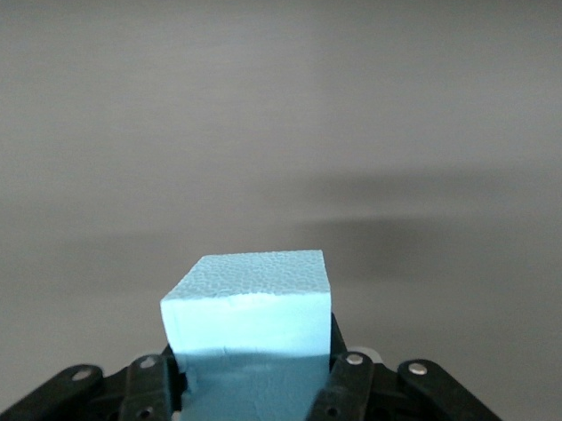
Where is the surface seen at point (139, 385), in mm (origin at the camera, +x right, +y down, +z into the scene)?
(-42, 52, 101)

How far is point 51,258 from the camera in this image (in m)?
0.402

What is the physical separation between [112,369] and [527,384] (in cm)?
51.9

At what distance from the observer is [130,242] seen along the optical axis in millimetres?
392

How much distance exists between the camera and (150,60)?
341 millimetres

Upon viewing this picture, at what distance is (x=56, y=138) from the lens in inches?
14.40

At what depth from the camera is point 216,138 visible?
0.357 m

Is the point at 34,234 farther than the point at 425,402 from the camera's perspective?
Yes

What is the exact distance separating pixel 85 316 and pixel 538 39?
1.867 ft

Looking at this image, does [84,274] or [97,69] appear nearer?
[97,69]

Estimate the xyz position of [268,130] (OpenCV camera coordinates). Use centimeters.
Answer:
(-1.3, -8.2, 35.2)

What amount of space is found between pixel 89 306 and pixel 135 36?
31.1cm

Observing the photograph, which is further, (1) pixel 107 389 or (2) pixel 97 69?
(2) pixel 97 69

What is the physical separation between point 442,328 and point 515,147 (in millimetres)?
215

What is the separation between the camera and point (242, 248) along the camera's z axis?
386 millimetres

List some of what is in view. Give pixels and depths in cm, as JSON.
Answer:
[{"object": "table", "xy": [282, 114], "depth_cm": 34.7}, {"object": "cube", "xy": [249, 345], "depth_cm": 11.9}]

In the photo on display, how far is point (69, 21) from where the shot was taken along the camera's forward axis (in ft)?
1.101

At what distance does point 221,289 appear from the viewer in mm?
122
